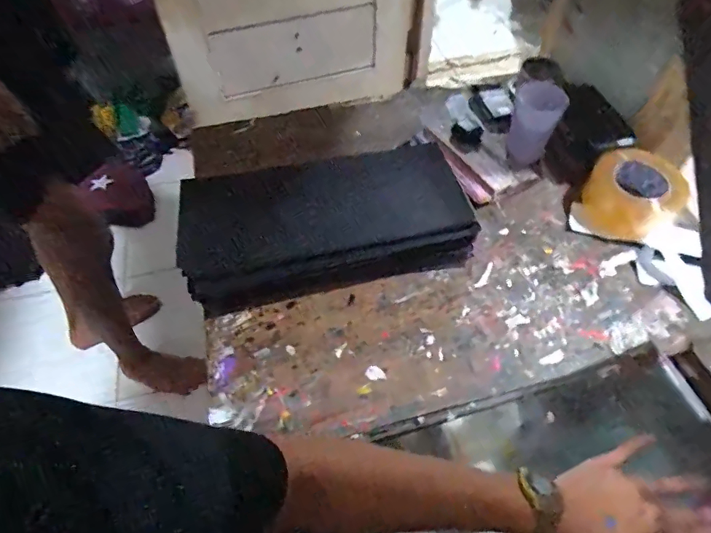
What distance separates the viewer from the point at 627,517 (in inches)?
16.31

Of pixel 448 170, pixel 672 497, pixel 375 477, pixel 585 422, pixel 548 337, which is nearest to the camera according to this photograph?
pixel 375 477

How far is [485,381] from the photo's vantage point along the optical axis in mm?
539

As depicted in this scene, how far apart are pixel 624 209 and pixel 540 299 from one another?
0.205 meters

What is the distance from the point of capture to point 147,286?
4.400 ft

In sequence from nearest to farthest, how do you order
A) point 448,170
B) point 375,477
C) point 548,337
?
point 375,477 < point 548,337 < point 448,170

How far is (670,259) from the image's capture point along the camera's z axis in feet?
2.036

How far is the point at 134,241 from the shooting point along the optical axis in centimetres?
142.5

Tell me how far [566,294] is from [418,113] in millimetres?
429

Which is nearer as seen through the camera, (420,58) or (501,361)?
(501,361)

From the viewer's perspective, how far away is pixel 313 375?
551 millimetres

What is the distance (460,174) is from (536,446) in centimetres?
37.4

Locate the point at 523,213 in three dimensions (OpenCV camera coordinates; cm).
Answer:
(24.7, -7.8, 68.6)

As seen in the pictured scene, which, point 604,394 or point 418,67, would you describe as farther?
point 418,67

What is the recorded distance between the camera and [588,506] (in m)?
0.422

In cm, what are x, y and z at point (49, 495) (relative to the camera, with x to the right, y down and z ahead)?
(-16.9, 12.6, 25.8)

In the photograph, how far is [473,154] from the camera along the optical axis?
0.710 m

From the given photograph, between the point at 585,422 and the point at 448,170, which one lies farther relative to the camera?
the point at 448,170

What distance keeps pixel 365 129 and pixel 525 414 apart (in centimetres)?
53.4

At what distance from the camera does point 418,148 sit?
2.228 feet

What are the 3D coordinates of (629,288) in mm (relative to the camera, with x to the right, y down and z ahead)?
(360, 29, 615)

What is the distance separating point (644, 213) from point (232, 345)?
1.940 ft

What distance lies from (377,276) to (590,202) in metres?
0.342
